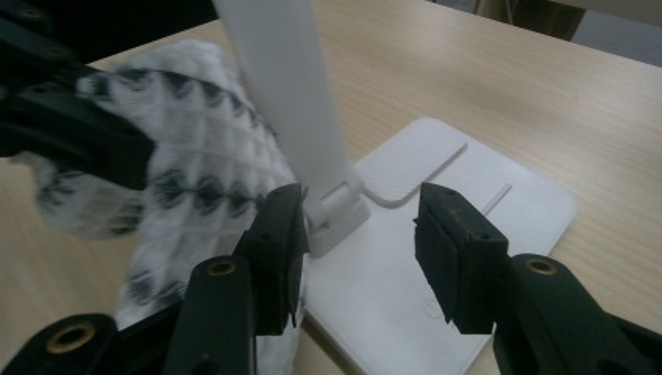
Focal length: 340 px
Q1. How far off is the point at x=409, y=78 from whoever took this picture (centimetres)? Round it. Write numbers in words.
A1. Thirty-four centimetres.

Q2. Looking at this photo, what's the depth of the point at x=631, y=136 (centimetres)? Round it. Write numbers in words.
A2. Twenty-seven centimetres.

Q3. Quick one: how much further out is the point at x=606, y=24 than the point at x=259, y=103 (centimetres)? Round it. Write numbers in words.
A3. One hundred eighty centimetres.

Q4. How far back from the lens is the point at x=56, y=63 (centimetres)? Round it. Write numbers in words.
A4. Eleven centimetres.

